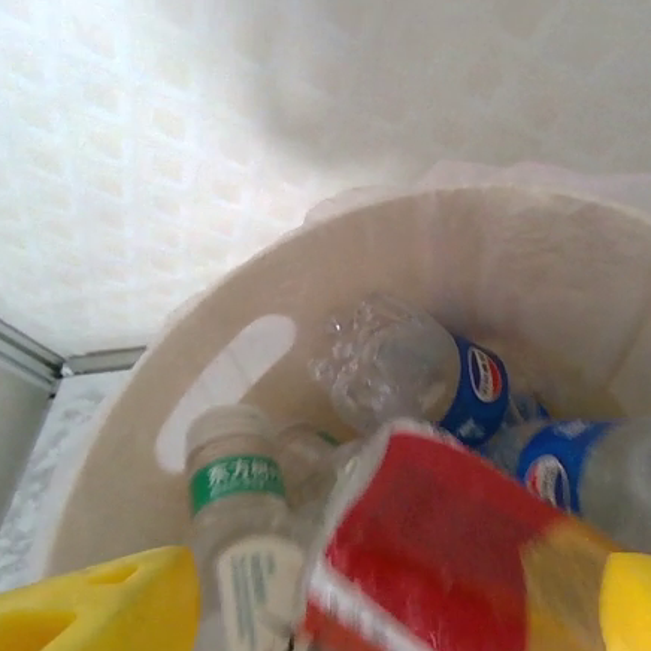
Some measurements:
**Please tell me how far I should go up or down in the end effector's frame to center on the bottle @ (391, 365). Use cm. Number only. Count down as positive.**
+4

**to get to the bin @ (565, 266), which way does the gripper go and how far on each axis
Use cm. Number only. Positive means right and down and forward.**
+7, +0, +16

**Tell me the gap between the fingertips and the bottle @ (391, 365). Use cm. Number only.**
16

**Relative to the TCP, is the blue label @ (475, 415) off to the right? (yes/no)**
yes

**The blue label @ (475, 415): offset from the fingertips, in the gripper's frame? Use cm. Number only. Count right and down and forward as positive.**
+3, +7, +17

